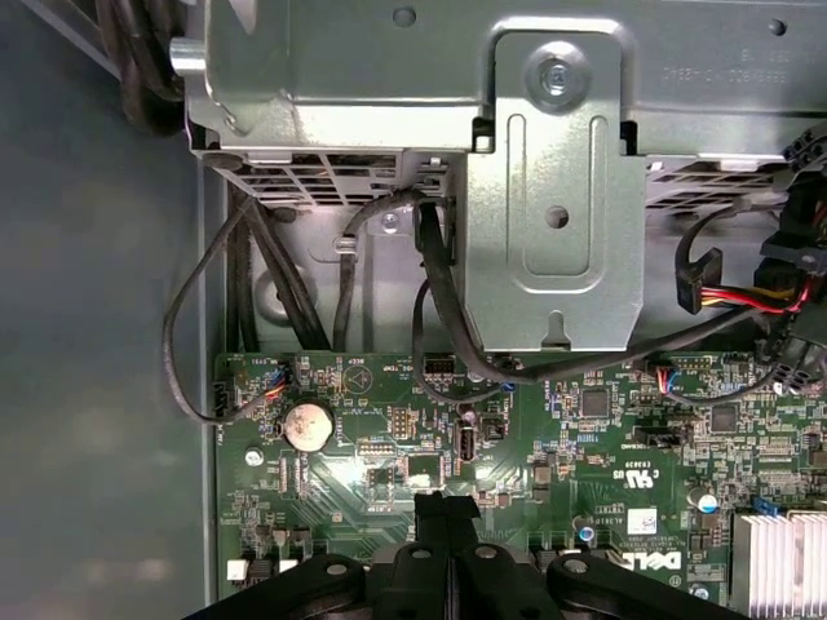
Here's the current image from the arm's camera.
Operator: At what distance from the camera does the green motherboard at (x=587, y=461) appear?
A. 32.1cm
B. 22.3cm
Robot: B.
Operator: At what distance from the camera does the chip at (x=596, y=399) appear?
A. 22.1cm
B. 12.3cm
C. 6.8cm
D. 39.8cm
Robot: A.
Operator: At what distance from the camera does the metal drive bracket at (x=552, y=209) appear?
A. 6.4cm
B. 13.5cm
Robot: B.
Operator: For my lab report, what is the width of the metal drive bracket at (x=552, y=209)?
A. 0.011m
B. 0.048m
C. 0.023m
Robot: B.
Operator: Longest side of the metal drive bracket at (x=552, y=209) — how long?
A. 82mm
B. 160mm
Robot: A.
